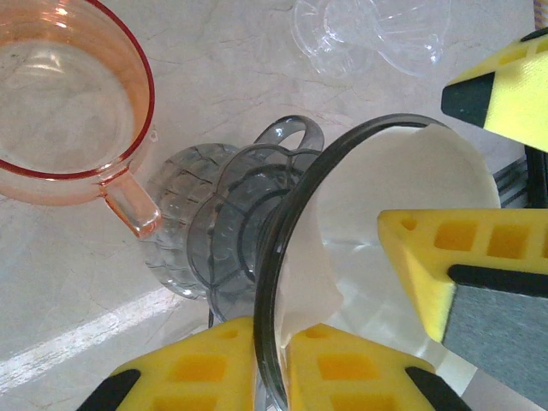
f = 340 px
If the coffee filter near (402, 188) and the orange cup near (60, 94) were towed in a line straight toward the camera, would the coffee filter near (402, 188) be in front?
yes

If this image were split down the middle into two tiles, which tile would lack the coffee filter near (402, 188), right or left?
left

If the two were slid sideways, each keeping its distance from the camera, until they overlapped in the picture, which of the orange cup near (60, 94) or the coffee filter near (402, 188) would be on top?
the coffee filter

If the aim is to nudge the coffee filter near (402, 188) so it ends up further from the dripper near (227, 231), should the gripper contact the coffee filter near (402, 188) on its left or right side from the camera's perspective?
left

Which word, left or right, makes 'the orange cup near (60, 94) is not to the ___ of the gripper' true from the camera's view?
right

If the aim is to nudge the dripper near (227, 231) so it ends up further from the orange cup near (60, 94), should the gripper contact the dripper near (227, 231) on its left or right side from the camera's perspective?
left

